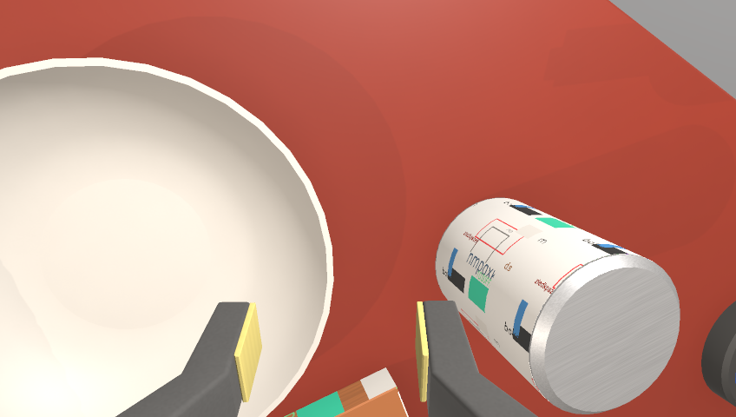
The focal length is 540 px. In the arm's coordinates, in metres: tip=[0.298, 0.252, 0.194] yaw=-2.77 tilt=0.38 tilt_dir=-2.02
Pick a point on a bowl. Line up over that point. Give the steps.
Bowl: at (145, 237)
Where the gripper would land: (276, 196)
Gap right in the image ~ -0.063 m
Gap up in the image ~ -0.021 m
Image right, in the arm's axes = (cos(yaw), sin(yaw)) = (cos(-2.77), sin(-2.77)) = (-0.932, -0.363)
Image up, in the arm's axes = (-sin(yaw), cos(yaw)) = (0.363, -0.932)
Move = gap right * image right + gap up * image up = -0.063 * (-0.932, -0.363) + (-0.021) * (0.363, -0.932) = (0.051, 0.042) m
New position = tip + move = (0.298, 0.252) + (0.051, 0.042) = (0.349, 0.294) m
Length of the move = sqrt(0.051**2 + 0.042**2) = 0.066 m
Lined up already (within 0.02 m)? 0.066 >= 0.02, so no
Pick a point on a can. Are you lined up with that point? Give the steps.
Can: at (560, 303)
Where the gripper would land: (276, 196)
Gap right in the image ~ 0.101 m
Gap up in the image ~ -0.032 m
Image right, in the arm's axes = (cos(yaw), sin(yaw)) = (cos(-2.77), sin(-2.77)) = (-0.932, -0.363)
Image up, in the arm's axes = (-sin(yaw), cos(yaw)) = (0.363, -0.932)
Move = gap right * image right + gap up * image up = 0.101 * (-0.932, -0.363) + (-0.032) * (0.363, -0.932) = (-0.106, -0.007) m
New position = tip + move = (0.298, 0.252) + (-0.106, -0.007) = (0.192, 0.245) m
Length of the move = sqrt((-0.106)**2 + (-0.007)**2) = 0.106 m
Lined up (within 0.02 m)? 0.106 >= 0.02, so no
